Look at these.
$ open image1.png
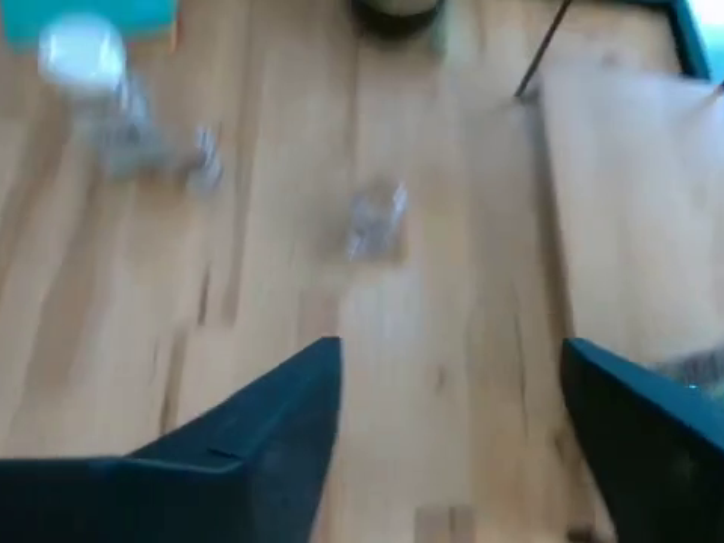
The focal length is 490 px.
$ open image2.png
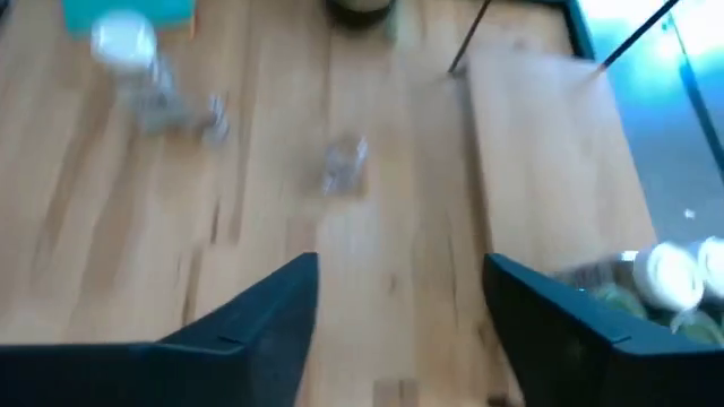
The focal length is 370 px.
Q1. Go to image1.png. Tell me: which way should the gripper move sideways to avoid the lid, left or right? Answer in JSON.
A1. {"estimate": "right"}

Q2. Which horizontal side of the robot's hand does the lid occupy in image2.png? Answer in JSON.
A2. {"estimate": "left"}

